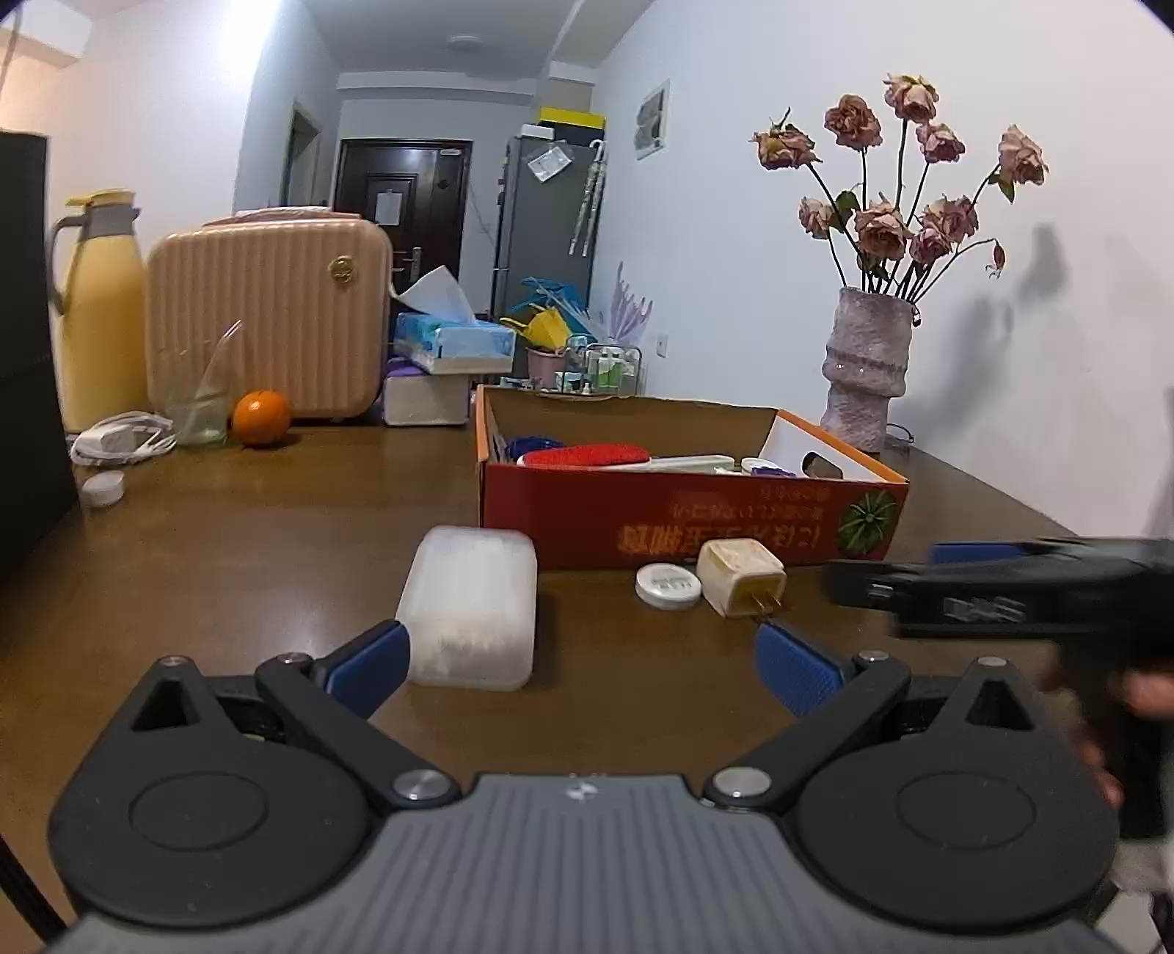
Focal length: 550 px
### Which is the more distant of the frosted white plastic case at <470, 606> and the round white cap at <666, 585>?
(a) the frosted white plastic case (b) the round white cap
b

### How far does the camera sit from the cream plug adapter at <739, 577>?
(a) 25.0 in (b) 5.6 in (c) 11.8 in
c

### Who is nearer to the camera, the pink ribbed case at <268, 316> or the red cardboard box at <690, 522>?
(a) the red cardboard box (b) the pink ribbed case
a

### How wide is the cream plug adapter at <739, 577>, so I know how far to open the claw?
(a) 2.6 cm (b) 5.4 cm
b

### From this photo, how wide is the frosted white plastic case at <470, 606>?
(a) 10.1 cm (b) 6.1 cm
b

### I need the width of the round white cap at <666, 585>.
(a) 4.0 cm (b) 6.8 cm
a

